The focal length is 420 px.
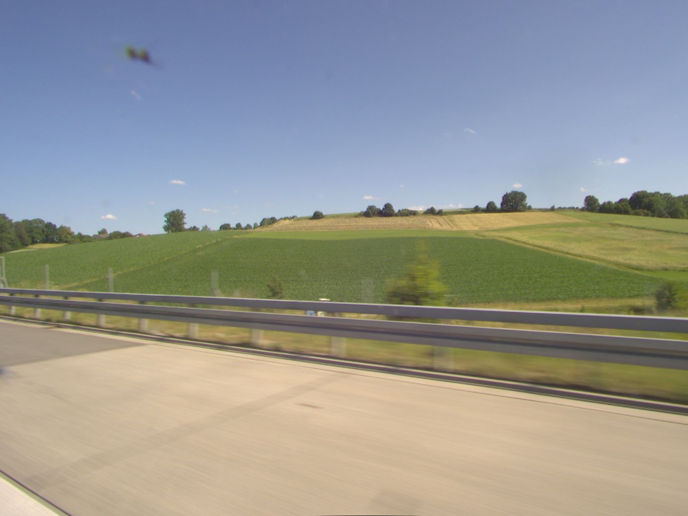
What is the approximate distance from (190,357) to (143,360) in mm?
728

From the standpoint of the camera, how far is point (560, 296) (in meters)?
66.1

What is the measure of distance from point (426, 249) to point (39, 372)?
9.97 meters

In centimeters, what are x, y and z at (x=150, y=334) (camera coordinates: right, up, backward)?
(-456, -175, -1025)

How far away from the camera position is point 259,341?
8.55m

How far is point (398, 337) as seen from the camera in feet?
20.8

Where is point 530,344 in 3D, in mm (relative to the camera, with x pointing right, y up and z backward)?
(2413, -1075, -5307)

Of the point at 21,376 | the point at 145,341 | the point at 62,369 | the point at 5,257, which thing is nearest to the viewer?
the point at 21,376

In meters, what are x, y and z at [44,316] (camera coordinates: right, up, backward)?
(-9.38, -1.78, -13.77)

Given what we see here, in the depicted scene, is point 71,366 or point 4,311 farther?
point 4,311

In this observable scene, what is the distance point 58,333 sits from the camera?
10631mm

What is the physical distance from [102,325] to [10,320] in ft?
14.8

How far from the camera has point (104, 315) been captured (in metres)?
13.8

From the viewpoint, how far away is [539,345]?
17.2ft

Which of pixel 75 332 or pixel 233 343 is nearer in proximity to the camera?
pixel 233 343

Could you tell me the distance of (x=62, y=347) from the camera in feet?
28.4

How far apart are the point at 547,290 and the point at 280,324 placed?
7664cm

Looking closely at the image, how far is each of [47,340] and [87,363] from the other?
134 inches

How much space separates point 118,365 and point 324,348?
11.2 feet

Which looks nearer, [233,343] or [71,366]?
[71,366]

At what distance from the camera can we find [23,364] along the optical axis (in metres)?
7.20

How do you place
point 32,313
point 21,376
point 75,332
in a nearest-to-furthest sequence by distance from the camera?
point 21,376
point 75,332
point 32,313

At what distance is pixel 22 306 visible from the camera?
16946 mm
